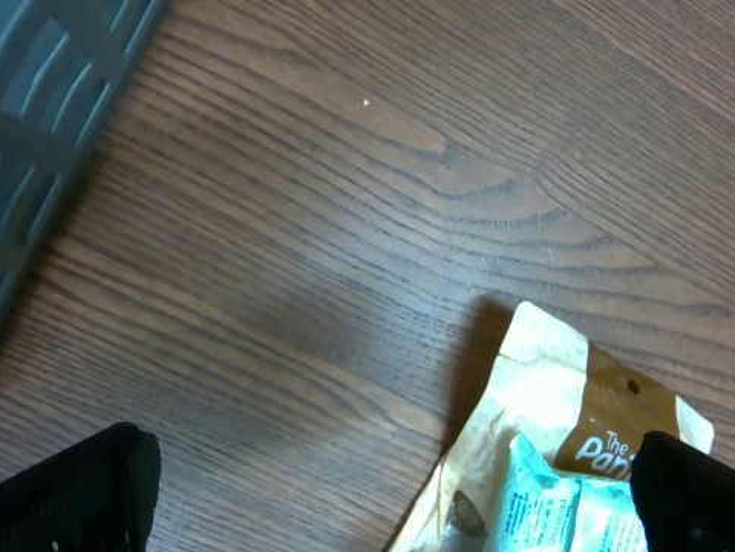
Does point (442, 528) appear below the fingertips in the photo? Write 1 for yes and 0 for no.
1.
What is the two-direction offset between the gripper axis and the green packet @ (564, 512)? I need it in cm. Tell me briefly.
Shift 7.0 centimetres right and 9.9 centimetres down.
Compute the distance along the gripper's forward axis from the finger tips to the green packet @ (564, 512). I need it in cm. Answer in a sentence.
The approach depth from the fingertips to the green packet @ (564, 512) is about 6.5 centimetres.
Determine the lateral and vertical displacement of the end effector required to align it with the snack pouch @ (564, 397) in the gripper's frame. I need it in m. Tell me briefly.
Go 0.077 metres right and 0.071 metres down.
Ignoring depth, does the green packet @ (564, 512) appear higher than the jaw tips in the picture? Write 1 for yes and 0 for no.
0.
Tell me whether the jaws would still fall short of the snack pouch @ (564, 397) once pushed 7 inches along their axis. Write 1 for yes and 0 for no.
0
